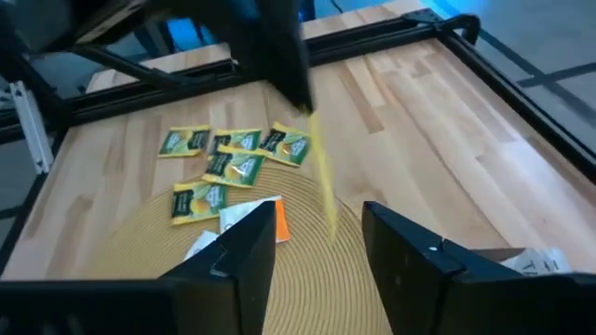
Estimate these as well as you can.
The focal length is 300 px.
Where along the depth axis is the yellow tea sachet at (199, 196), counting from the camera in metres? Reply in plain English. The camera is separated from the yellow tea sachet at (199, 196) by 0.403 m.
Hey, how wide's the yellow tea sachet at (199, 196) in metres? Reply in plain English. The width of the yellow tea sachet at (199, 196) is 0.073 m.
